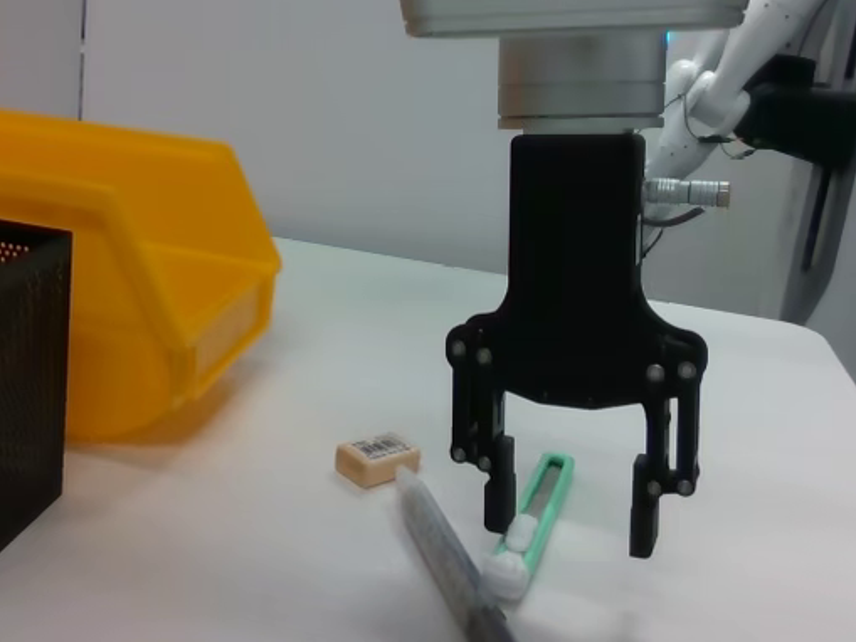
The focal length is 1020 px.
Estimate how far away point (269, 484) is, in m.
0.442
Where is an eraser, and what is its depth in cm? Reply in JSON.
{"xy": [379, 463], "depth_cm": 44.6}
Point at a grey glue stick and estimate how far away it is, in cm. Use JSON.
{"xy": [446, 557], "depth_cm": 37.9}
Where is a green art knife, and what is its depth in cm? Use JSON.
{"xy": [535, 506], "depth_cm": 43.4}
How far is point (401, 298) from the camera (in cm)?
72.2
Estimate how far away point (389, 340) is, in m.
0.634
